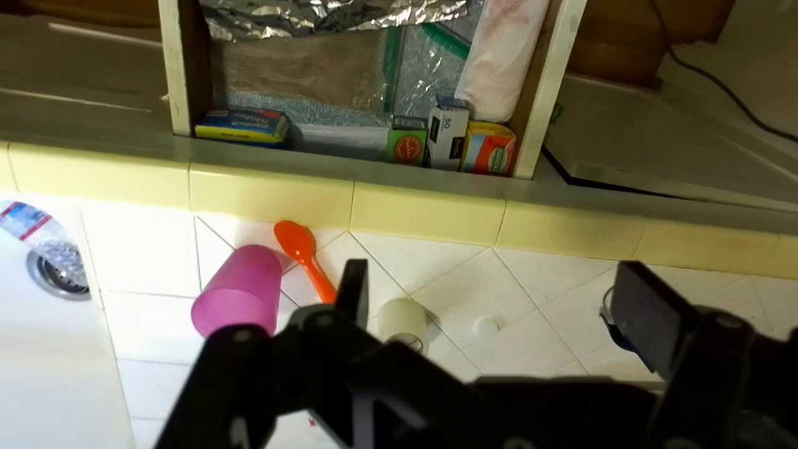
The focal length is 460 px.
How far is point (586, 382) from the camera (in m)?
0.096
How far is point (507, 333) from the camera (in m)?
0.555
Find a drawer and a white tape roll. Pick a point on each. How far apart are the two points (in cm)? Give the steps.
Drawer: at (175, 68), depth ≈ 49.5 cm
White tape roll: at (403, 320), depth ≈ 48.8 cm
Offset across the image ≈ 36.6 cm
Depth offset = 49.5 - 48.8 = 0.7 cm
Distance = √(offset across the image² + depth offset²) = √(36.6² + 0.7²) = 36.6 cm
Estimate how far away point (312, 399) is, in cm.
11.6
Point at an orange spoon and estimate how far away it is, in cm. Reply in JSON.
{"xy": [306, 256], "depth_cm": 47.1}
